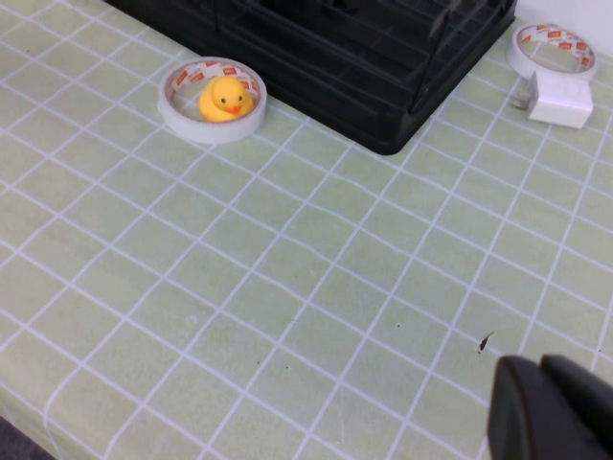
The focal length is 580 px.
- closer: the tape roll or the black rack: tape roll
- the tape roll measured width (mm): 93
